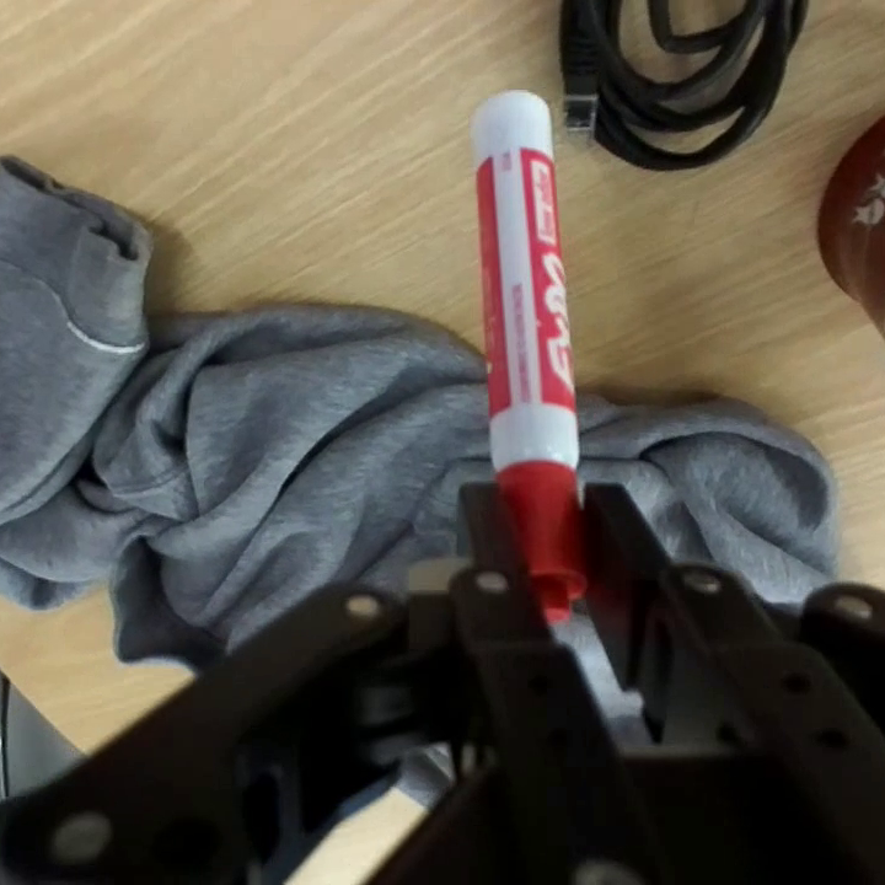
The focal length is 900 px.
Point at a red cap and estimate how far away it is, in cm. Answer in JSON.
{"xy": [536, 481], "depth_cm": 16.8}
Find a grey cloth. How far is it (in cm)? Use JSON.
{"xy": [219, 459], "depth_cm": 36.7}
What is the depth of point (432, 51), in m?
0.334
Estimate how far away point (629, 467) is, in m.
0.354
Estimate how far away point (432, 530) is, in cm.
37.2
